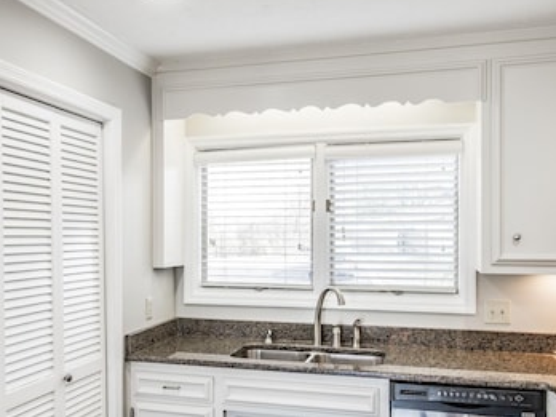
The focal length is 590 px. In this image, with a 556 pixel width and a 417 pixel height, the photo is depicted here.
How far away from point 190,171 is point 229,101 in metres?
0.55

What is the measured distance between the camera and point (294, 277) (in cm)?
327

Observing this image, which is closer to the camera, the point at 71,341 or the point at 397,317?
the point at 71,341

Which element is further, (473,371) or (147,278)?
(147,278)

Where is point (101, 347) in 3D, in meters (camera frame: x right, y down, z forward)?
(-0.83, 0.65, 2.68)

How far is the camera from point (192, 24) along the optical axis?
2.60 m

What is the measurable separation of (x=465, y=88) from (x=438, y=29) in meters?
0.29

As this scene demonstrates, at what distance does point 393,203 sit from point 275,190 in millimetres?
654

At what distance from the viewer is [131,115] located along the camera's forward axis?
295 cm

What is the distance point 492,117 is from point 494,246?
58 cm

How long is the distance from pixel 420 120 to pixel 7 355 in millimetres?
2249

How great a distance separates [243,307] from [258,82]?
123 centimetres

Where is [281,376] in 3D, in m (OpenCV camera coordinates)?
(0.02, 0.76, 2.61)

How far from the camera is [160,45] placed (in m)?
2.88

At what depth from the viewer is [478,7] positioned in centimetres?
246

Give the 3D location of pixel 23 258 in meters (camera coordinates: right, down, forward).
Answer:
(-0.96, 0.19, 2.17)

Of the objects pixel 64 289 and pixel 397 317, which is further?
pixel 397 317

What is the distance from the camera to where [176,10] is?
244 cm

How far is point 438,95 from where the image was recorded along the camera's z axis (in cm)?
279

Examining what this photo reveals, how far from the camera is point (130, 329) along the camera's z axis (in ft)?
9.37

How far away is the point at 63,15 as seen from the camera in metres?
2.38
